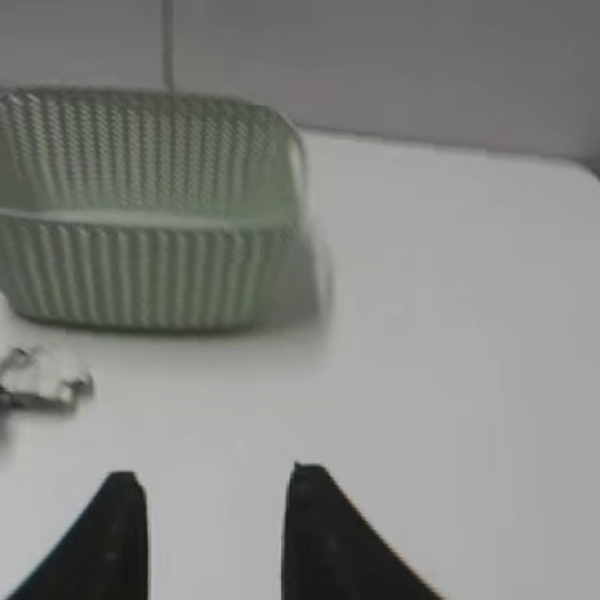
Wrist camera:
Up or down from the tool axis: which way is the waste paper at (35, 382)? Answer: down
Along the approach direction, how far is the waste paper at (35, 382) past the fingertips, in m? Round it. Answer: 0.32
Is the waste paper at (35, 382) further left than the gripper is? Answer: Yes.
